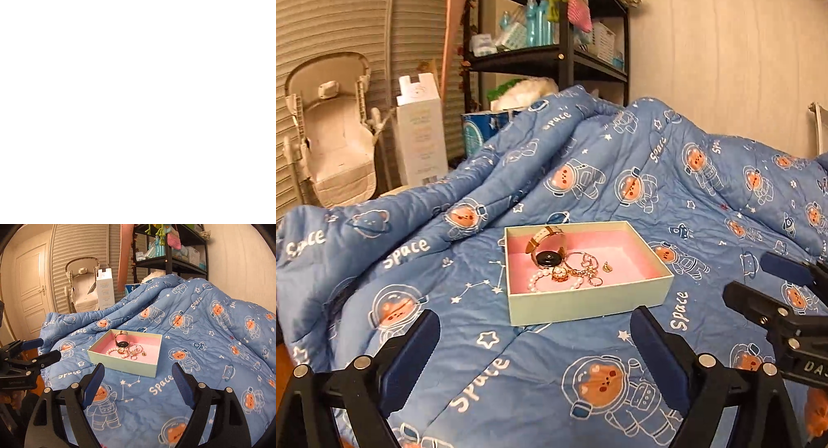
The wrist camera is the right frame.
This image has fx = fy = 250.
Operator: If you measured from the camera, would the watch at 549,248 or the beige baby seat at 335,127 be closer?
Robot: Going with the watch.
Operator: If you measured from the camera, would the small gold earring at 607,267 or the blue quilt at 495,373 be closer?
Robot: Going with the blue quilt.
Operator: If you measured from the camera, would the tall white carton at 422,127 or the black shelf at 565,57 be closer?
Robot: Going with the tall white carton.
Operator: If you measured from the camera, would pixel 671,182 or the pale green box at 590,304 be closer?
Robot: Going with the pale green box at 590,304.
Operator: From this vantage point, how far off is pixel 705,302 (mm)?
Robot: I'd say 296 millimetres.
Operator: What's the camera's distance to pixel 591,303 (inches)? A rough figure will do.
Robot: It's roughly 10 inches from the lens.
